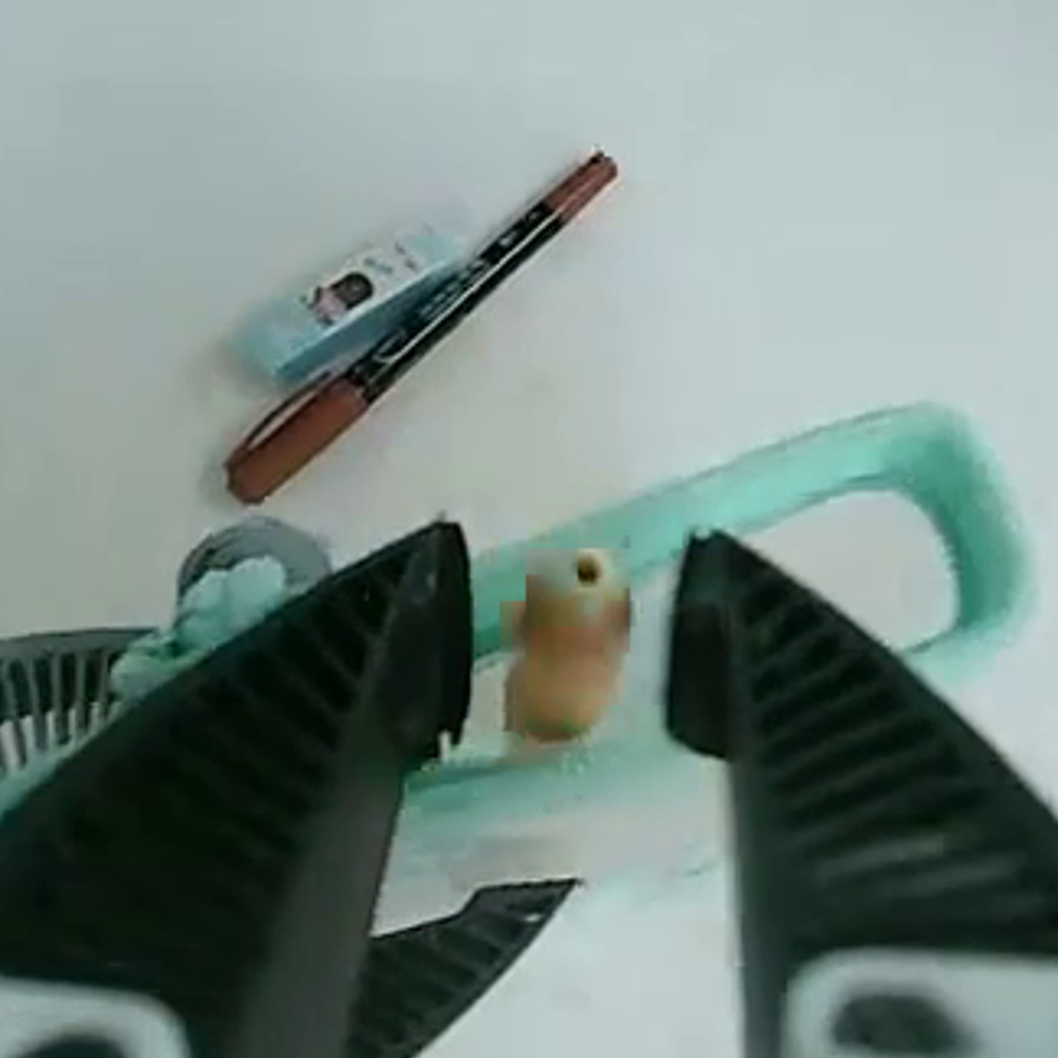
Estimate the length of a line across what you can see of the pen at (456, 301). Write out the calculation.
Physical span ~ 13.8 cm
Edges: (228, 488), (615, 172)
Apparent span = sqrt((615 - 228)**2 + (488 - 172)**2) = 500 px
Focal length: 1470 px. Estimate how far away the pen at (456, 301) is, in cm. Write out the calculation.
Distance = focal length * physical span / apparent span = 1470 * 13.8 / 500 = 40.6 cm
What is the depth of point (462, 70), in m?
0.443
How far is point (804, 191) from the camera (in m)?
0.429
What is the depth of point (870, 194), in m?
0.430
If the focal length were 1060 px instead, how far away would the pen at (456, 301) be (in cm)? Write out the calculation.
Distance = focal length * physical span / apparent span = 1060 * 13.8 / 500 = 29.3 cm
